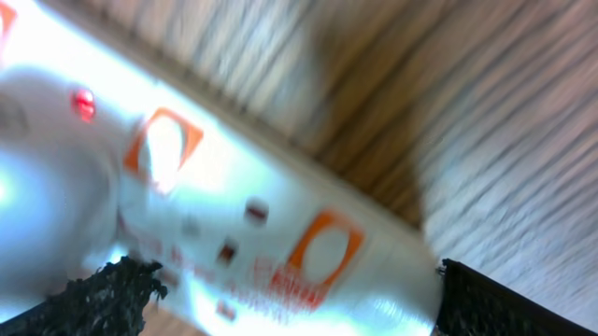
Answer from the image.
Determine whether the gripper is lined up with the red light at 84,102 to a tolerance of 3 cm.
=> No.
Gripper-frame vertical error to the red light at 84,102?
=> It's 2.1 in up in the gripper's frame.
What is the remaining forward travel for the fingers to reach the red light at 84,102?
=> Estimated 0.3 in.
